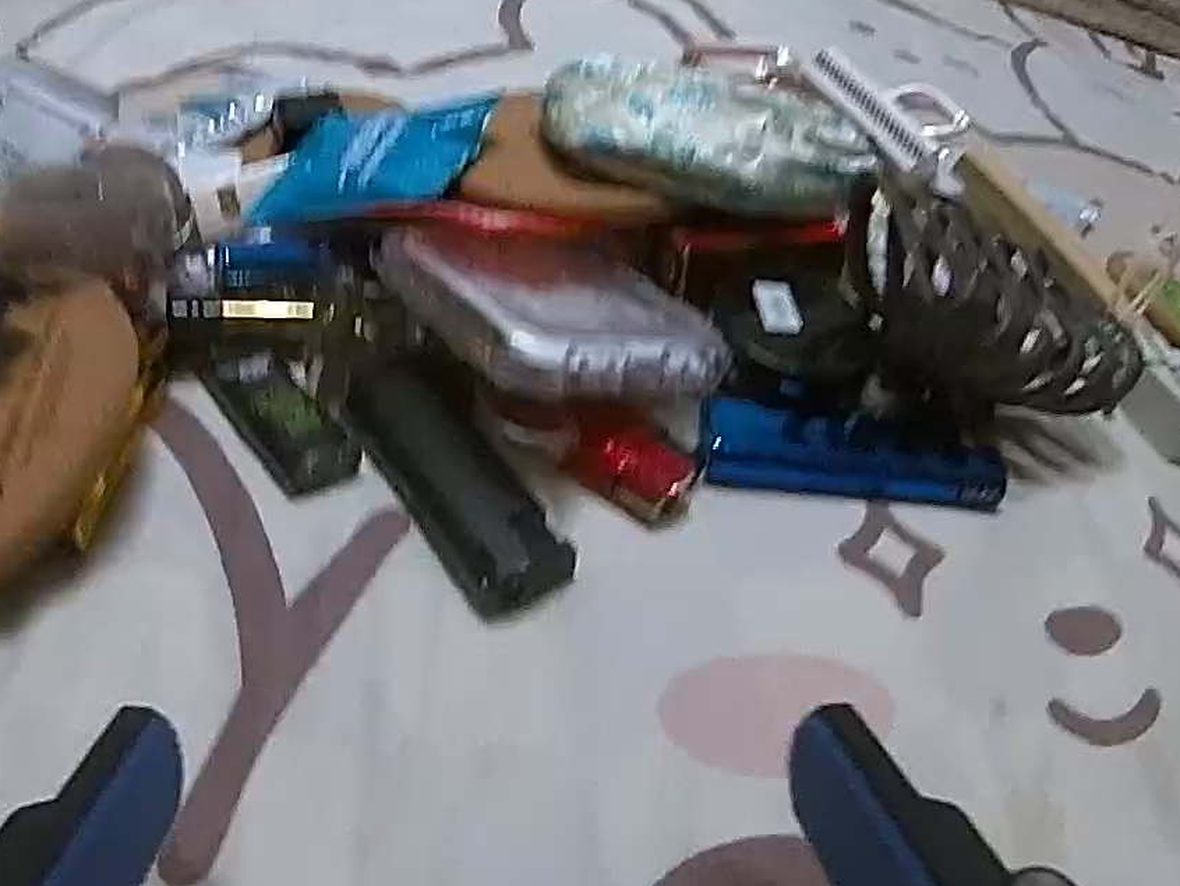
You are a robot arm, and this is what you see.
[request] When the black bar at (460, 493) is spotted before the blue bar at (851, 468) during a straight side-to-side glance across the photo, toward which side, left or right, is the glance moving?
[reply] right
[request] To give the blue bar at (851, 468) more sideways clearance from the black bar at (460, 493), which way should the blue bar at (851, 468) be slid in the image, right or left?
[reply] right
